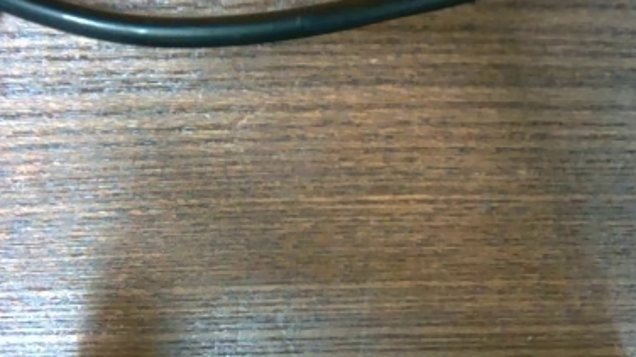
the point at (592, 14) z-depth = 0.075 m
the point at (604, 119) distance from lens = 0.079 m
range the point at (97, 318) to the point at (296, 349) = 0.034 m
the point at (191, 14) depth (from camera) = 0.079 m
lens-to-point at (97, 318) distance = 0.095 m
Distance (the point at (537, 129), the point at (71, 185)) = 0.071 m
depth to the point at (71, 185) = 0.088 m
